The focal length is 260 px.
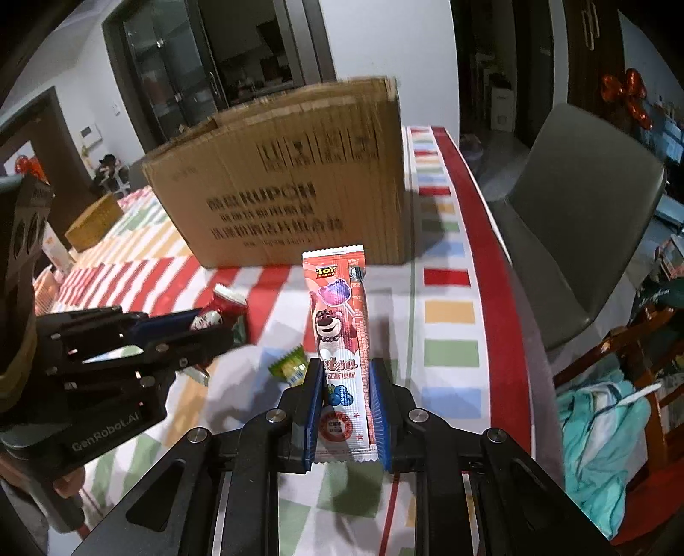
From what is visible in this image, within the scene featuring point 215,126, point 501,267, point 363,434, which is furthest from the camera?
point 215,126

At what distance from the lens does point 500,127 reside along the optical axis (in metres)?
2.315

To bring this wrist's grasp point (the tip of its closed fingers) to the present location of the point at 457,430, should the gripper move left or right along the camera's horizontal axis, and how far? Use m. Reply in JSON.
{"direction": "right", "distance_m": 0.034}

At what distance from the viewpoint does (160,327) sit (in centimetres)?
12.5

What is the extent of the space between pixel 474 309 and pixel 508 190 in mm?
1831

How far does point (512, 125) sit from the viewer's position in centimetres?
222.6

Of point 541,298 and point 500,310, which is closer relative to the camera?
point 500,310

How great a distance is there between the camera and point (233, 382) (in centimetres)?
18.6

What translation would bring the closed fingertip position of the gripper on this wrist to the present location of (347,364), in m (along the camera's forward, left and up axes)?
(-0.016, 0.000, 0.006)

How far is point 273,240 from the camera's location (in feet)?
0.741

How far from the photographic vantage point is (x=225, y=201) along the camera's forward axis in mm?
195

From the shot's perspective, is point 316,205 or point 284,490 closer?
point 284,490

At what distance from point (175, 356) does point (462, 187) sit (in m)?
0.349

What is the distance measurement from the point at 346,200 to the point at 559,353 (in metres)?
0.483

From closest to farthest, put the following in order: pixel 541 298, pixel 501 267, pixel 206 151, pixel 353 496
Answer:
pixel 353 496 < pixel 206 151 < pixel 501 267 < pixel 541 298

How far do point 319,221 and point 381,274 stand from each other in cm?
7.1

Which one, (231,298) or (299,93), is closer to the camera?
(231,298)

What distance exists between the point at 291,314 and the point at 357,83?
24.4 centimetres

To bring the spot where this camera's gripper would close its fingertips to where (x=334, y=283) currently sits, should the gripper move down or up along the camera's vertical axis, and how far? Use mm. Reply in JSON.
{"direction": "up", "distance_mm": 42}

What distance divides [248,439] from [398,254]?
0.187m

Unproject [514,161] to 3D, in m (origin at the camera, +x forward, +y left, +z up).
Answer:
(1.804, -1.520, 1.204)

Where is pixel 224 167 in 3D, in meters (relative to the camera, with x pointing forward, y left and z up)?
(0.166, 0.091, 0.096)

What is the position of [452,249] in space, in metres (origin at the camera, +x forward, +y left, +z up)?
(0.234, -0.101, 0.043)

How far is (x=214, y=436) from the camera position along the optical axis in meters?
0.067

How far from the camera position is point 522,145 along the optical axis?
207.2 centimetres

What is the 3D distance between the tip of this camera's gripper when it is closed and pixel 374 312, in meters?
0.083

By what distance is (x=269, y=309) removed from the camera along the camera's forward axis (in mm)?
226
